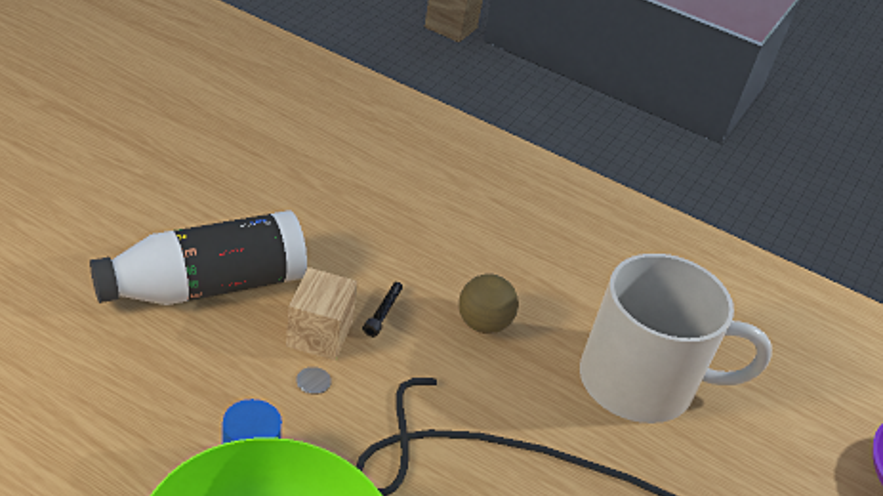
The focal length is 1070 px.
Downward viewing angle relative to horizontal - 41°
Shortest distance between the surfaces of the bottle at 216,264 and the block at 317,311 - 0.015 metres
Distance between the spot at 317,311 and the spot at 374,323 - 0.054 metres
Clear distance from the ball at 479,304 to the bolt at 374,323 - 0.045 metres
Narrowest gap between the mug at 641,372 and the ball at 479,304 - 0.053 metres
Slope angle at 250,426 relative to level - 0°
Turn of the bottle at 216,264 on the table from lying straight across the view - 24°
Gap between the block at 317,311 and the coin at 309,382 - 0.012 metres
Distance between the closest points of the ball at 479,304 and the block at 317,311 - 0.074 metres
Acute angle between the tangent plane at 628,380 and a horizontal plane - 90°
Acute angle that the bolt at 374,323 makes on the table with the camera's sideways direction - 70°
